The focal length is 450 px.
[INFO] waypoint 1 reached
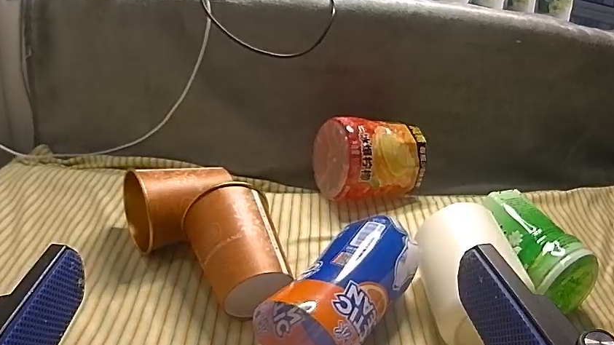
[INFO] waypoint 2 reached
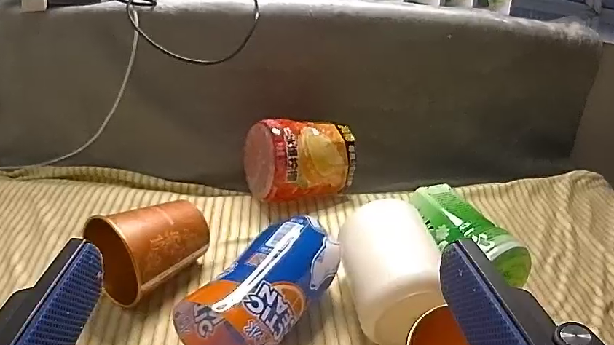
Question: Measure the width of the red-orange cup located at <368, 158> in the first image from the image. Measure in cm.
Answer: about 7.7 cm

